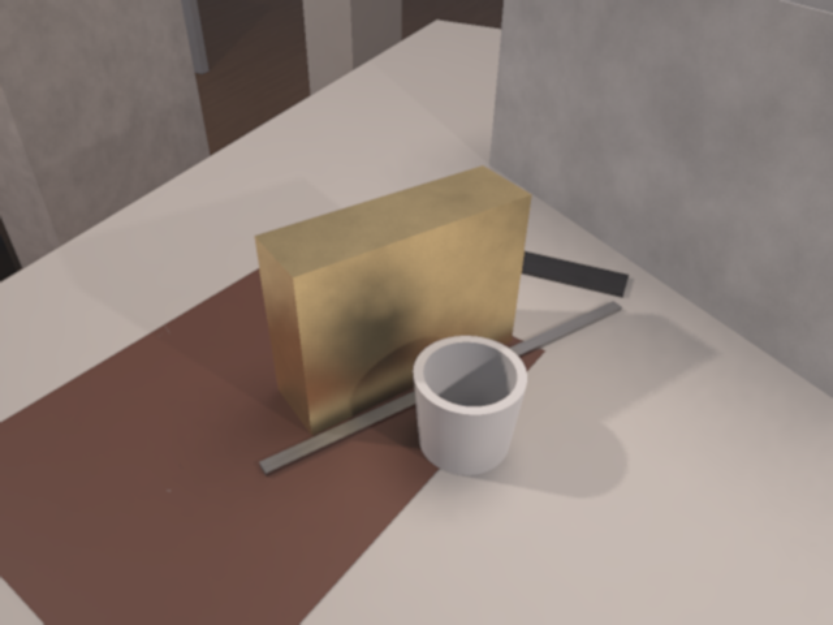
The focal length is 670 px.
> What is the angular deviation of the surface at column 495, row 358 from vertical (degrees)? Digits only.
4
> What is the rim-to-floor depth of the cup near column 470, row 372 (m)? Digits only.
0.043
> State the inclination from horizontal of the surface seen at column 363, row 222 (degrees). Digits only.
0
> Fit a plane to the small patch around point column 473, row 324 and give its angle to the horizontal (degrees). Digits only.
90
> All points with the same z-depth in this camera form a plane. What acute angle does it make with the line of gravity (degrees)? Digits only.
38
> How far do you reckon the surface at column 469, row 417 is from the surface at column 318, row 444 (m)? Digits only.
0.089
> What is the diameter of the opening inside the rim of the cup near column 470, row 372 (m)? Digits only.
0.047
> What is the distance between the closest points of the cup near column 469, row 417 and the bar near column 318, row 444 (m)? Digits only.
0.009
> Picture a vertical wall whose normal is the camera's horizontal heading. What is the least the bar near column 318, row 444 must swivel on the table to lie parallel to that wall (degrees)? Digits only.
33
